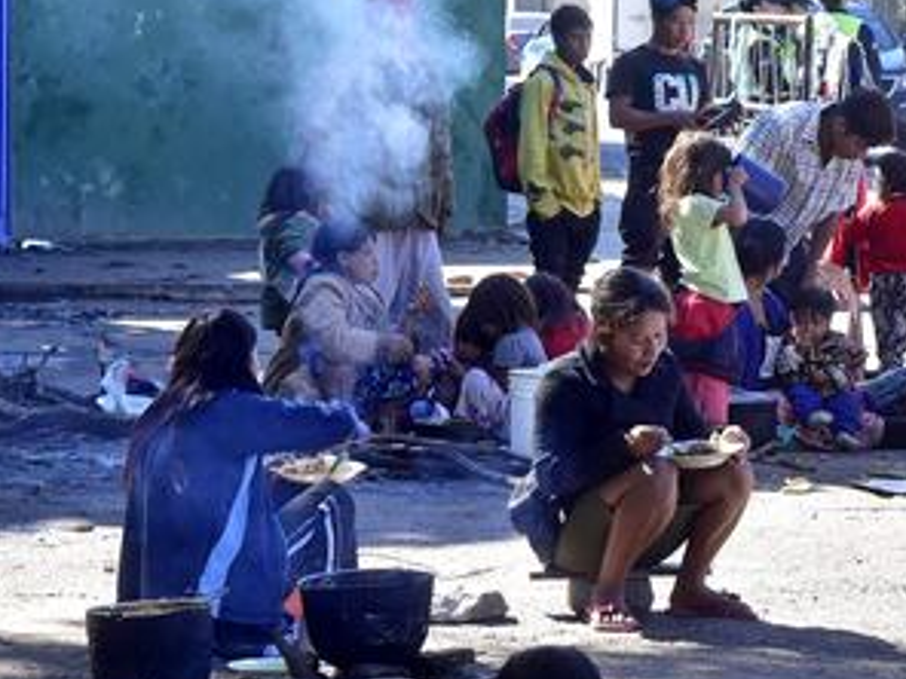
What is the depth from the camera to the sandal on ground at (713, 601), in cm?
905.5
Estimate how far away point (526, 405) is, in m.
11.781
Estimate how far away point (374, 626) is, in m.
7.691
